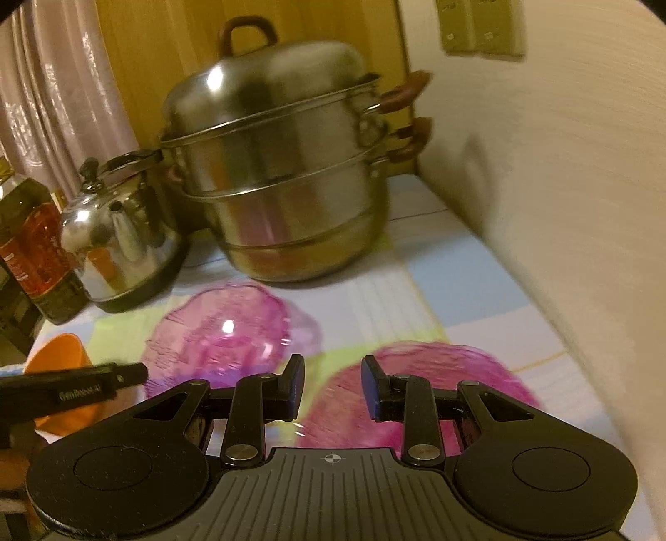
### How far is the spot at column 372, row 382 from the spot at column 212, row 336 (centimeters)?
31.1

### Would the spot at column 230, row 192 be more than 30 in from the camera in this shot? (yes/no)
no

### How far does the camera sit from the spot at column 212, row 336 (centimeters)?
36.5

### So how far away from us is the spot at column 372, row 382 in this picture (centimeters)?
9.9

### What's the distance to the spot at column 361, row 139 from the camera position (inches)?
11.9

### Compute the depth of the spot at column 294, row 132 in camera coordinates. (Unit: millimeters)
271

